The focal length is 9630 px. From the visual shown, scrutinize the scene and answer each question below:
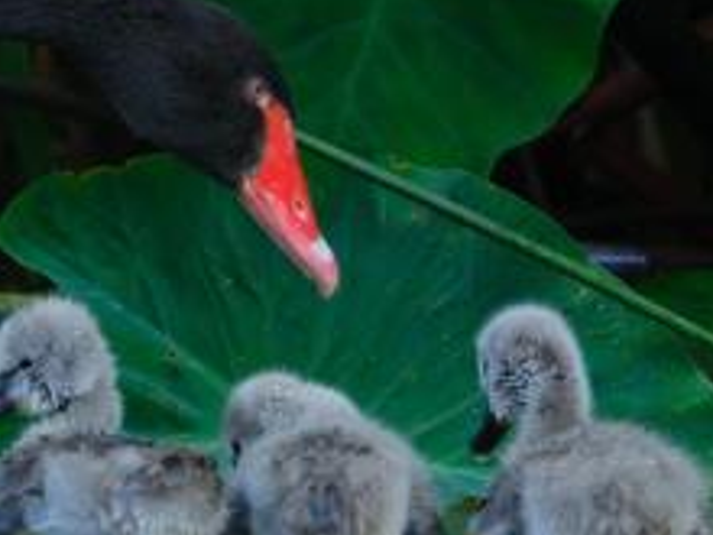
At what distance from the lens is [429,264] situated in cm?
1132

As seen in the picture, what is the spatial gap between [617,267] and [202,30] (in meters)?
4.29

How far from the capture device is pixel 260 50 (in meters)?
9.87

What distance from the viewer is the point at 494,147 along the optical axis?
12.0m

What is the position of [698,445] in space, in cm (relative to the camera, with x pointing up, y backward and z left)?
(-20, -1087, -39)

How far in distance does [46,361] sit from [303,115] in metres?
1.48

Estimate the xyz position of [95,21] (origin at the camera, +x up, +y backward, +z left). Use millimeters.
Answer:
(251, -9808, 266)

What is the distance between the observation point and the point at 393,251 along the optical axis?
37.2ft

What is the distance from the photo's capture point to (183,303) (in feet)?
37.5

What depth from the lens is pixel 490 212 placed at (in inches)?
431

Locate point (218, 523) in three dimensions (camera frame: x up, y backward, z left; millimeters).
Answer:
(-274, -10299, 147)

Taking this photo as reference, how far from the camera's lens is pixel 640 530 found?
9.81m

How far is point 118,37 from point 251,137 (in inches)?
7.6

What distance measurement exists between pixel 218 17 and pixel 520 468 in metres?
0.63

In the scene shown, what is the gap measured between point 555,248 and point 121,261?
74cm

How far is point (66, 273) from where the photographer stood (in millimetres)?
11427

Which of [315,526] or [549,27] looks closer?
[315,526]

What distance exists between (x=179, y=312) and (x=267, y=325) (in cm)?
12

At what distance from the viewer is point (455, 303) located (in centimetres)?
1128
